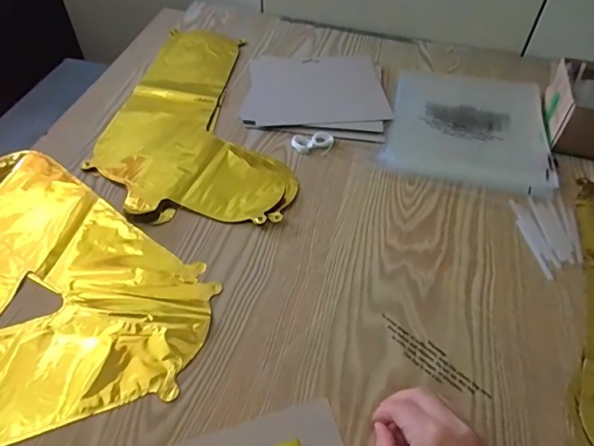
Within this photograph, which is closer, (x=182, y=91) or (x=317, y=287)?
(x=317, y=287)

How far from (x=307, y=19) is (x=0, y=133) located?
540 mm

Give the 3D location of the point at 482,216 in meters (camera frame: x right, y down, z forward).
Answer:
(0.215, -0.008, 0.523)

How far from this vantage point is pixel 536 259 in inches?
18.81

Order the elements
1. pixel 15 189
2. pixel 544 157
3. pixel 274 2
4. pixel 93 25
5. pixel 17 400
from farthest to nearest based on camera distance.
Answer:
pixel 93 25 → pixel 274 2 → pixel 544 157 → pixel 15 189 → pixel 17 400

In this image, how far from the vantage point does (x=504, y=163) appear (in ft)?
1.891

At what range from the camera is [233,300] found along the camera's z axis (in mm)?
438

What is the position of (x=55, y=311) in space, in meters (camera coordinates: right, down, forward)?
(-0.227, 0.083, 0.425)

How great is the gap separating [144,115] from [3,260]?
25.9cm

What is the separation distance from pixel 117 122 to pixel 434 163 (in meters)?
0.423

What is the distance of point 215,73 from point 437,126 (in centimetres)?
34.3

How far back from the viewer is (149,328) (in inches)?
16.36

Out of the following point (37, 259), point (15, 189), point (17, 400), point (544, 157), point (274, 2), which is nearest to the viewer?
point (17, 400)

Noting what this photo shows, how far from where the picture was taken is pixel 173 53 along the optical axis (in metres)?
0.702

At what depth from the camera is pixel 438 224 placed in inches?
20.13

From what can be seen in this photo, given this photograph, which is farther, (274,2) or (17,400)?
(274,2)

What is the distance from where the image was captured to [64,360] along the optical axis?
15.55 inches

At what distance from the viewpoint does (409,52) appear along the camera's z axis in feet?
2.519

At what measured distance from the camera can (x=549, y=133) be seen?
606 millimetres

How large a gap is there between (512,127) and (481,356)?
1.173 feet

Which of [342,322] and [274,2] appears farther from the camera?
[274,2]

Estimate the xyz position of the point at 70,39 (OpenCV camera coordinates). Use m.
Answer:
(-0.524, -0.425, 1.046)

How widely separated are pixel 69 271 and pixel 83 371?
0.112 m
